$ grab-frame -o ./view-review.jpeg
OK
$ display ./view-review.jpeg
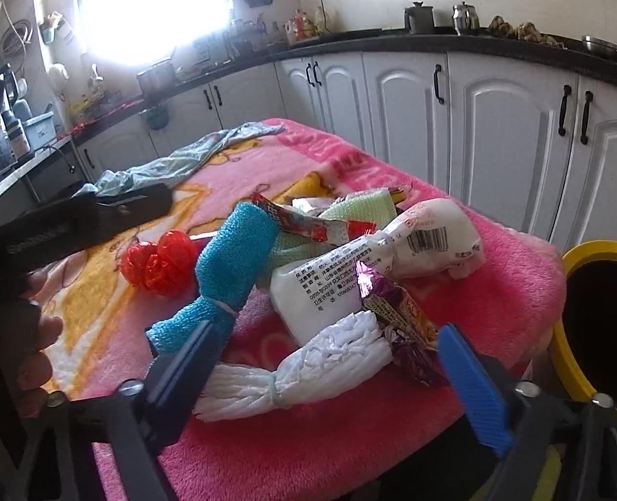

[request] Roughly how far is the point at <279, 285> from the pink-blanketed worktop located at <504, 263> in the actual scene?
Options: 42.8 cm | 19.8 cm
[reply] 19.8 cm
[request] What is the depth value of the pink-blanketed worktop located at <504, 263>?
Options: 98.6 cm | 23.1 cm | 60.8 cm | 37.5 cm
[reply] 23.1 cm
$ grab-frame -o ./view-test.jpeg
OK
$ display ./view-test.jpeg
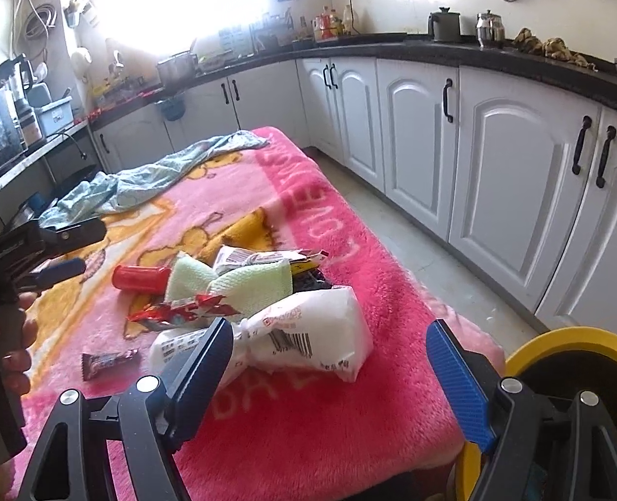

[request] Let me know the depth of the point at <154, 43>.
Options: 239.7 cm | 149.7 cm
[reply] 149.7 cm
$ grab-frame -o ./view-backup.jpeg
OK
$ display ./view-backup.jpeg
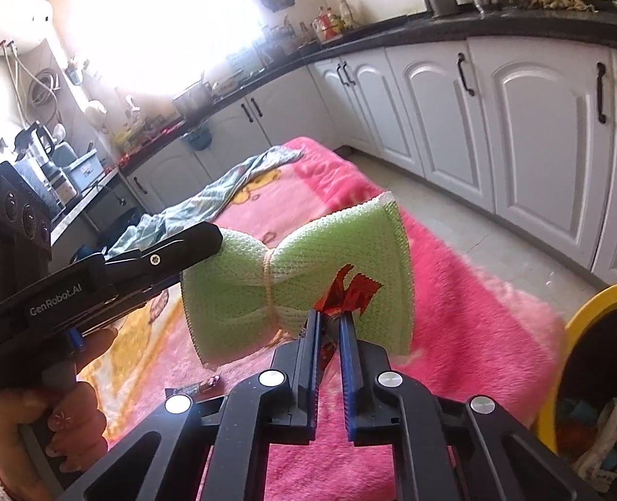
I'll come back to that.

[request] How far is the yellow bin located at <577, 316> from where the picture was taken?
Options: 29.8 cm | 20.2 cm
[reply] 20.2 cm
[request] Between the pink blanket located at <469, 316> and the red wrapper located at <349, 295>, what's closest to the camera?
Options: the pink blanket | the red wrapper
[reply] the red wrapper
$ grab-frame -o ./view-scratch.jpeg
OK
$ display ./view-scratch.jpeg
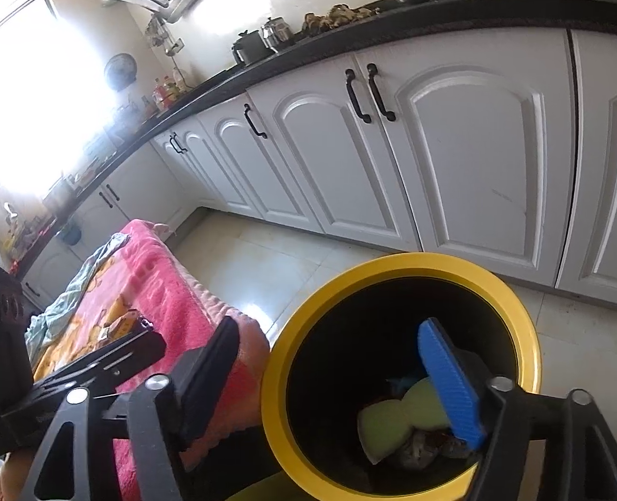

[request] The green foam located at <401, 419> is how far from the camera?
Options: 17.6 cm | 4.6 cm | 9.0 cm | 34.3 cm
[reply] 34.3 cm
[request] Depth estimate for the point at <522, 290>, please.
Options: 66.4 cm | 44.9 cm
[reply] 66.4 cm
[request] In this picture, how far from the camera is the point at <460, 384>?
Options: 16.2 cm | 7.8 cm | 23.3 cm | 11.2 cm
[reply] 7.8 cm
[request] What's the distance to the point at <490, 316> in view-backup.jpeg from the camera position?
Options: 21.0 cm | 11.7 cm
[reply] 21.0 cm
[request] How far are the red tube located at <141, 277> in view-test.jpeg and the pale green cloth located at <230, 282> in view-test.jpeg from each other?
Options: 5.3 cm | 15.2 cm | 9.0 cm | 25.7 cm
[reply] 15.2 cm
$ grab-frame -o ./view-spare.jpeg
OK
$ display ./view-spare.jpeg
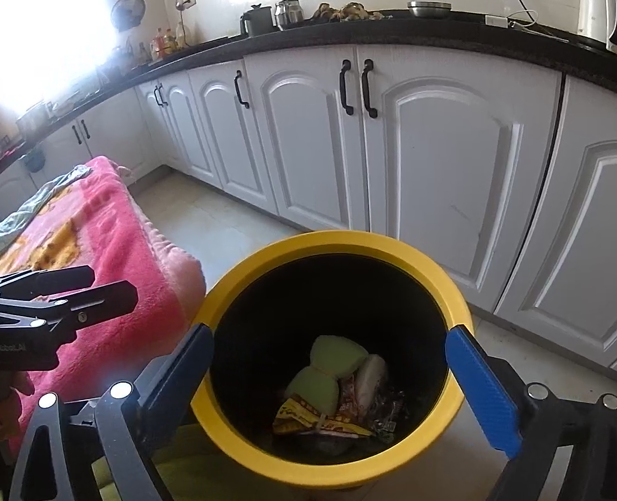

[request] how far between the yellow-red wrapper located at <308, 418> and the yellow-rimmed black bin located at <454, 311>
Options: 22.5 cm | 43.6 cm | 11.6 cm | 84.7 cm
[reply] 22.5 cm
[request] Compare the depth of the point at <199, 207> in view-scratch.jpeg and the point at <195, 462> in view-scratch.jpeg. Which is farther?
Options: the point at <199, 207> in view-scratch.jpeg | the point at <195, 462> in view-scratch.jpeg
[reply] the point at <199, 207> in view-scratch.jpeg
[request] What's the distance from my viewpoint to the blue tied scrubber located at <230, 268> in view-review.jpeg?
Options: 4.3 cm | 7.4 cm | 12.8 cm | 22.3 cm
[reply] 22.3 cm
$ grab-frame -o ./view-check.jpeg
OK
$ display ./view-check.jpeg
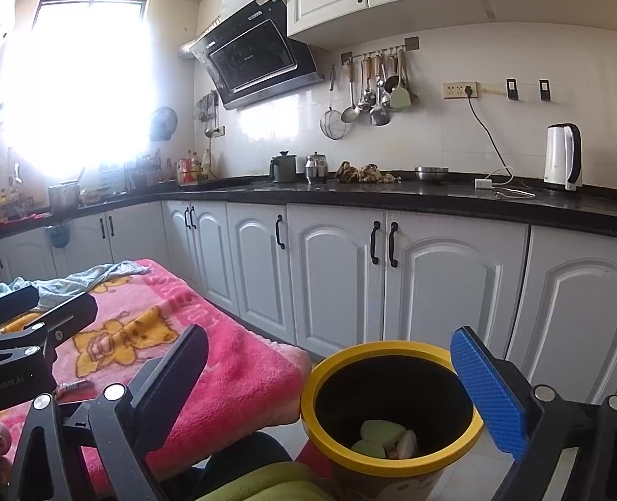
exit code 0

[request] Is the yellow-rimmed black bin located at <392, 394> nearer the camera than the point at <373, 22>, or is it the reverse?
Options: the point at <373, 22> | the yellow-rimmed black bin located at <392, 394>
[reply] the yellow-rimmed black bin located at <392, 394>
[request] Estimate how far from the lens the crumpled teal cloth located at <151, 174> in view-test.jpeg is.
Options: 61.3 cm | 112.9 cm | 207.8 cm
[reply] 61.3 cm
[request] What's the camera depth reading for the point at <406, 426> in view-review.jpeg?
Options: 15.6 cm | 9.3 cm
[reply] 15.6 cm
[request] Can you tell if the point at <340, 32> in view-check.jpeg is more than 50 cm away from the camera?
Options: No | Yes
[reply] Yes
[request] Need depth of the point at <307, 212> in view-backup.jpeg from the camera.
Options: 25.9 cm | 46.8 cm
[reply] 46.8 cm
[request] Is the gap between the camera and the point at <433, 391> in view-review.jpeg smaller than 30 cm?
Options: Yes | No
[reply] Yes
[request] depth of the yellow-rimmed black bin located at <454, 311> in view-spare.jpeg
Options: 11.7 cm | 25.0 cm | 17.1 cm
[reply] 25.0 cm
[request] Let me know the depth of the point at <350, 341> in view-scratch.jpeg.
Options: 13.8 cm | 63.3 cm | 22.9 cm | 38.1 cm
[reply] 38.1 cm
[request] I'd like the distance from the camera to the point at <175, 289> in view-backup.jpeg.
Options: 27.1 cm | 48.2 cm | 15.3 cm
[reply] 48.2 cm
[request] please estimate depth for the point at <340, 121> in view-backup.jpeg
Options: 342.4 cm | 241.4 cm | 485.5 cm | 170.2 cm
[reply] 170.2 cm
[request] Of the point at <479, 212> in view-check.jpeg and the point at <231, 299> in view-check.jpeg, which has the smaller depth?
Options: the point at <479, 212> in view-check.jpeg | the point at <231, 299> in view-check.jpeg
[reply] the point at <479, 212> in view-check.jpeg
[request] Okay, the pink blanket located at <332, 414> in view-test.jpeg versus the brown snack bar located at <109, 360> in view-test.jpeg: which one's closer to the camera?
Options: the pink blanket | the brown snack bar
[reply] the pink blanket
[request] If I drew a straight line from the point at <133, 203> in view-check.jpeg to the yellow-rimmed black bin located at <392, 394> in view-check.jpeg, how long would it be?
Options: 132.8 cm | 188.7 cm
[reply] 188.7 cm
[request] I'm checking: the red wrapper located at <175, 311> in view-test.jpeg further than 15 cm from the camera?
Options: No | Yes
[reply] Yes
